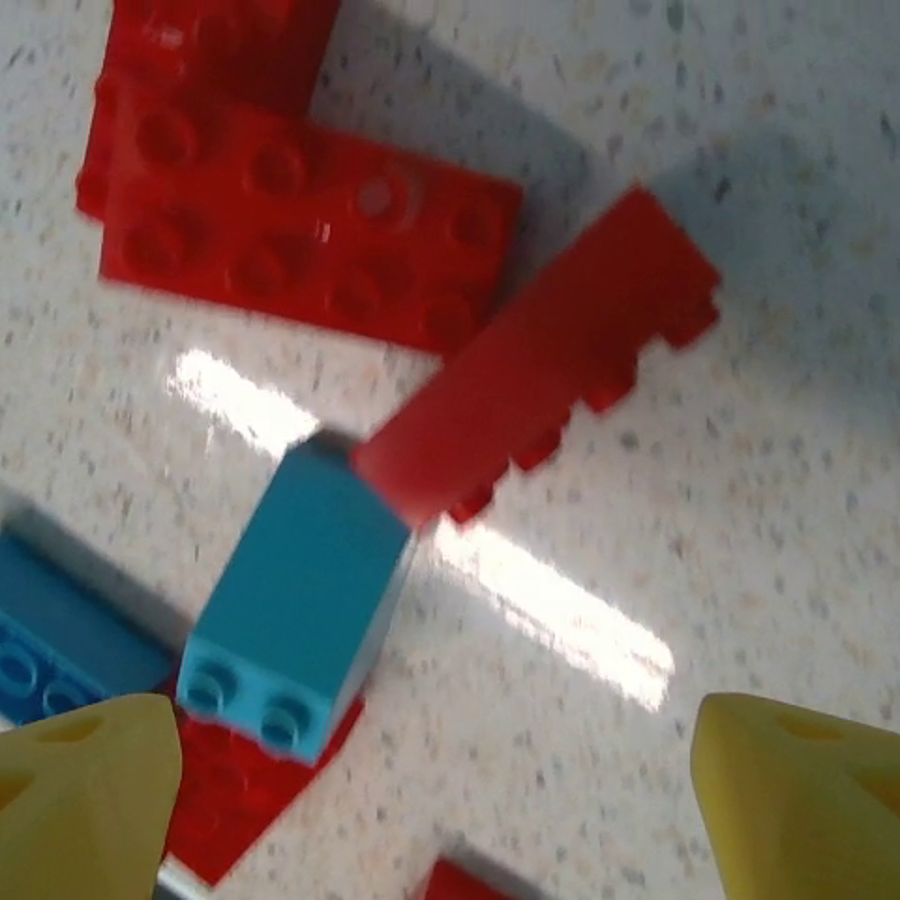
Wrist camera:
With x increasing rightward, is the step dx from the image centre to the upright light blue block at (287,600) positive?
no
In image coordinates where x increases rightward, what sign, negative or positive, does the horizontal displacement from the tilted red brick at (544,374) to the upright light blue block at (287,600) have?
negative
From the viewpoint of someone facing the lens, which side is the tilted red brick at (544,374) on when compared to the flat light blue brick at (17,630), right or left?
left
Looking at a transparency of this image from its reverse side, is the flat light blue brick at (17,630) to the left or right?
right
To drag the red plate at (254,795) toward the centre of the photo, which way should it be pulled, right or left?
right
